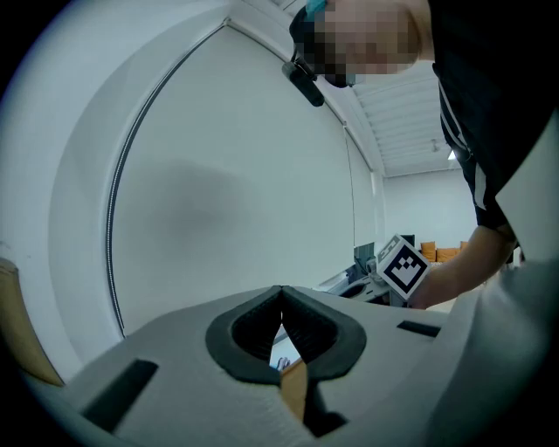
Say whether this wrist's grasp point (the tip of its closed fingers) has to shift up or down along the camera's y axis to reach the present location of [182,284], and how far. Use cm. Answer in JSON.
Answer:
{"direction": "down", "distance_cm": 12.9}

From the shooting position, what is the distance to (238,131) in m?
0.478

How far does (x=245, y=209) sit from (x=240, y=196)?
0.050m

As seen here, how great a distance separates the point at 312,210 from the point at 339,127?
1.492m

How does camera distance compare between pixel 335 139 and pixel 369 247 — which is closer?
pixel 335 139

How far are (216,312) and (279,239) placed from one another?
1.733 ft

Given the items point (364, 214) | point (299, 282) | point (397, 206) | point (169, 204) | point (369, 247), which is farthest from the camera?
point (397, 206)

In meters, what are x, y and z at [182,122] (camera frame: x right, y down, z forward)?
(-0.337, -0.346, 0.323)

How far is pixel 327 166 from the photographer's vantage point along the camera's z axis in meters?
1.014

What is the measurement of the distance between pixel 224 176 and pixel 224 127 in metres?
0.214

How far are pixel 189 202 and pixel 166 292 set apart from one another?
279mm

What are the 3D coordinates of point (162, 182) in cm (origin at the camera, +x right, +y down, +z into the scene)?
(-34.1, -11.8, 30.0)

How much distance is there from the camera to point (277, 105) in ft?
2.163

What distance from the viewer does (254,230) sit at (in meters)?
0.509

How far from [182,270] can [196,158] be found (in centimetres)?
35.6

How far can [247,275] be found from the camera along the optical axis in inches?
18.59

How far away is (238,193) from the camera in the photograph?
470 mm

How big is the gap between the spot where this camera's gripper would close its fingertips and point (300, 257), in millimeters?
593

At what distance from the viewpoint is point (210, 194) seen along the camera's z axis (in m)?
0.402

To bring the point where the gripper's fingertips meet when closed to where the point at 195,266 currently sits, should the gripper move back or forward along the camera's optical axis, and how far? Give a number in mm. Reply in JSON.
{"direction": "forward", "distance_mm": 243}

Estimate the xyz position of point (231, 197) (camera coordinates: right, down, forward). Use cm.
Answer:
(-17.4, -9.2, 45.3)

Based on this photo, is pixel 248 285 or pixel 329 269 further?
pixel 329 269

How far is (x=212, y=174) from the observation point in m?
0.407

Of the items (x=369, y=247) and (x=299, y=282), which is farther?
(x=369, y=247)

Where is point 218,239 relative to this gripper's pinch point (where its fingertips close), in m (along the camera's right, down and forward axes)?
(-0.212, 0.001, 0.302)

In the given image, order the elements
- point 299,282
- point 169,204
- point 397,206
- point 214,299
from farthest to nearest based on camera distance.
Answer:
point 397,206 > point 299,282 > point 214,299 > point 169,204

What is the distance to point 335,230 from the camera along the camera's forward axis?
1.006 meters
